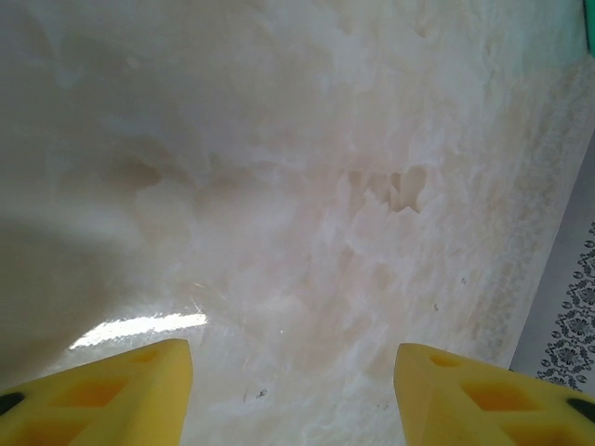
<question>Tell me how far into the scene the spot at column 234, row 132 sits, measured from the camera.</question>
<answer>about 11.3 centimetres</answer>
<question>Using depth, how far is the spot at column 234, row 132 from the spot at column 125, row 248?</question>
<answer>about 4.7 centimetres</answer>
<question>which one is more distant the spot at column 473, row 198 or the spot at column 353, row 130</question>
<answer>the spot at column 473, row 198</answer>
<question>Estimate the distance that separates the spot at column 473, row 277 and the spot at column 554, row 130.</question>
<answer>about 21.4 centimetres</answer>
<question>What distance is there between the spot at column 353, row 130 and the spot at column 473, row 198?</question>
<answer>about 17.2 centimetres</answer>
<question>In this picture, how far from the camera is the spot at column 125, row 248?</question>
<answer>about 9.8 centimetres</answer>
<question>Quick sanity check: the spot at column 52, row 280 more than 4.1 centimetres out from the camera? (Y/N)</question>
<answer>Y</answer>
